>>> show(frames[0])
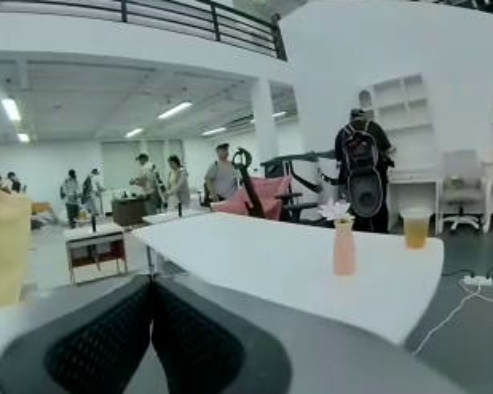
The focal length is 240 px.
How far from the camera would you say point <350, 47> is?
3.31 m

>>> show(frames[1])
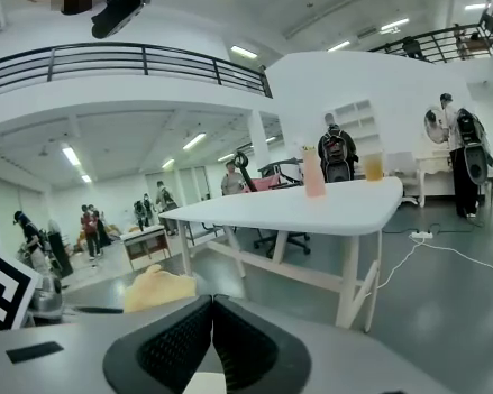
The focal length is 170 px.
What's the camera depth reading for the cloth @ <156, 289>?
0.16 m

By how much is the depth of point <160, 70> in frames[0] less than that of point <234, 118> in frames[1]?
1.46 m

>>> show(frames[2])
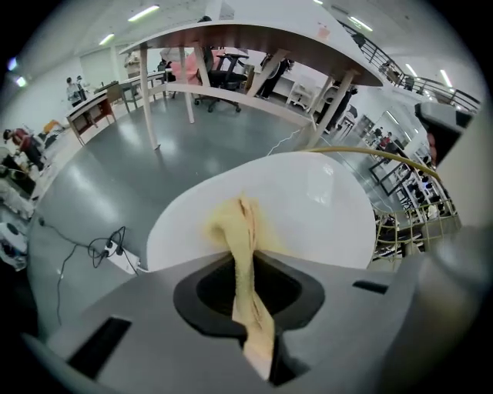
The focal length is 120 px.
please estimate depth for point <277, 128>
1.31 m

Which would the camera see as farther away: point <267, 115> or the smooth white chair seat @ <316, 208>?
point <267, 115>

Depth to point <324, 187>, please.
0.21 m

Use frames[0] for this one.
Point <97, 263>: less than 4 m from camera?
yes

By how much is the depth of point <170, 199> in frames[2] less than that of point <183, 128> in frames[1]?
3.24 m

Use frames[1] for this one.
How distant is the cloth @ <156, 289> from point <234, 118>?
4.59 m

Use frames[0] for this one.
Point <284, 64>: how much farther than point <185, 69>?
1.30 m

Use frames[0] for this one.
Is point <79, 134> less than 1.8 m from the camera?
no

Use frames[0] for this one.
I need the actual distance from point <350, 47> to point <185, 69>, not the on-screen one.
2.50 m

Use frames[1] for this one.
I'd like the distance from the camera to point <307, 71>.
3.25 m

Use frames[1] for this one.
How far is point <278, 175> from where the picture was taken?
2.41 m

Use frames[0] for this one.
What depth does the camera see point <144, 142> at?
4.77 m

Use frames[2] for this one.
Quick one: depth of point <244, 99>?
0.53 m

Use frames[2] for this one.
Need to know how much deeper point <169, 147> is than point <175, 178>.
0.12 m

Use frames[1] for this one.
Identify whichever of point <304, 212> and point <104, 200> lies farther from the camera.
point <104, 200>

